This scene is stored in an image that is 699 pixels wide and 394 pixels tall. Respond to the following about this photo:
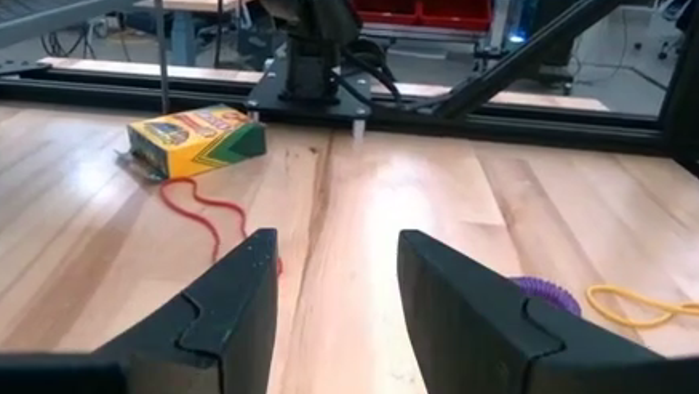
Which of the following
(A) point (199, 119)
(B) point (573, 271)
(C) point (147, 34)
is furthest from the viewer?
(C) point (147, 34)

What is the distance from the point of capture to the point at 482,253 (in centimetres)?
35.4

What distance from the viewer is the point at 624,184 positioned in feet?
1.543

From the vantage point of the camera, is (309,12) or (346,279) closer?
(346,279)

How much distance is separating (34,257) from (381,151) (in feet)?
0.992

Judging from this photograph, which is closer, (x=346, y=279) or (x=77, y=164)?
(x=346, y=279)

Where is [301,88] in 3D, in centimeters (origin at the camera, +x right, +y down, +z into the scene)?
(-5.0, -11.0, 52.1)

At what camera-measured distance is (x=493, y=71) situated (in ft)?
1.681

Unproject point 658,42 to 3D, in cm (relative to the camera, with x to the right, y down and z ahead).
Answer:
(226.5, -114.9, 400.0)

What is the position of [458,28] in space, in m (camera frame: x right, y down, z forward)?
(0.781, -1.232, 3.800)

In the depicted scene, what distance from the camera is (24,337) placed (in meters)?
0.246

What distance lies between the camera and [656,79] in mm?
3796

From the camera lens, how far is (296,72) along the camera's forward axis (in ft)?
1.689

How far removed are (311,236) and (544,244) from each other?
160 mm

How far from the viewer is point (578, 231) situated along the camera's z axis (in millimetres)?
393

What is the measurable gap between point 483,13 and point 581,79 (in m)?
0.801

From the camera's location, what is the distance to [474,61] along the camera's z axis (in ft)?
12.023

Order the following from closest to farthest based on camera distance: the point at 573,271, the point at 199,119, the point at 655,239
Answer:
1. the point at 573,271
2. the point at 655,239
3. the point at 199,119

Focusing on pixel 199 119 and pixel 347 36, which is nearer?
pixel 199 119

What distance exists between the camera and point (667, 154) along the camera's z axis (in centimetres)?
53.3

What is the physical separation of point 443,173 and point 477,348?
0.391m

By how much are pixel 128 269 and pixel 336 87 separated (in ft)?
1.013

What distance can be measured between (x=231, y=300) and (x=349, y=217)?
307 millimetres
